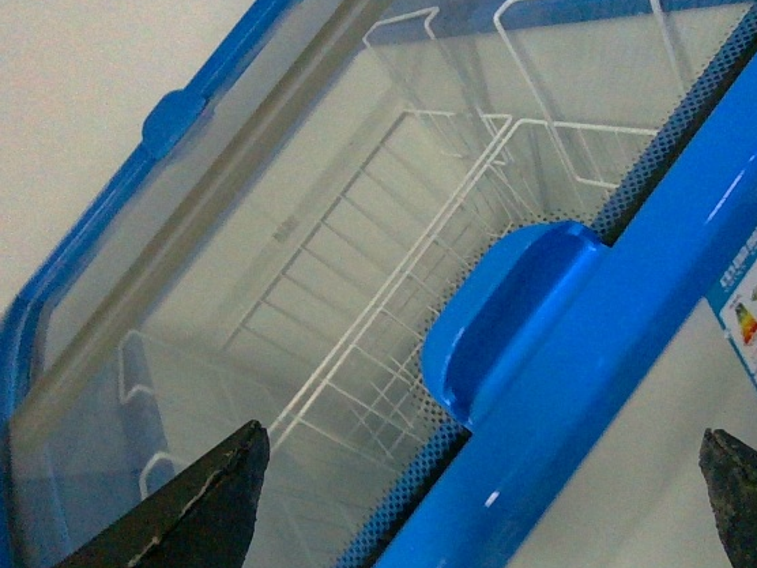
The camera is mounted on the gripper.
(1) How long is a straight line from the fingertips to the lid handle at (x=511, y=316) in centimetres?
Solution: About 8.7 cm.
